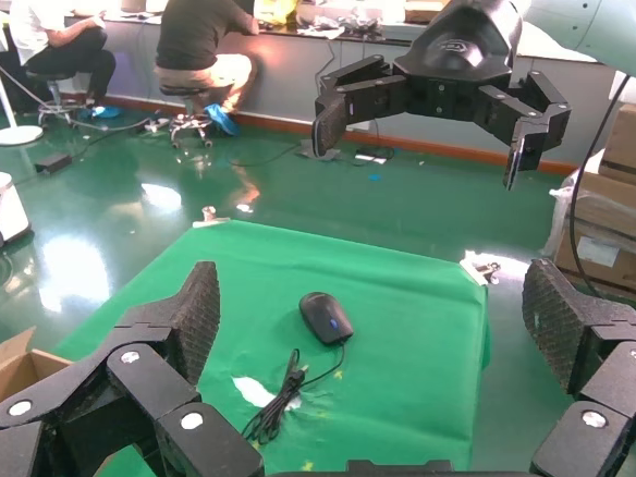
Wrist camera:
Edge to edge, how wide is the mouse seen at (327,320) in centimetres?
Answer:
5.8 centimetres
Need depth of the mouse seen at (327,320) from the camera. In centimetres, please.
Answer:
71.3 centimetres
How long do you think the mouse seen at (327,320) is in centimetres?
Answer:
9.3 centimetres
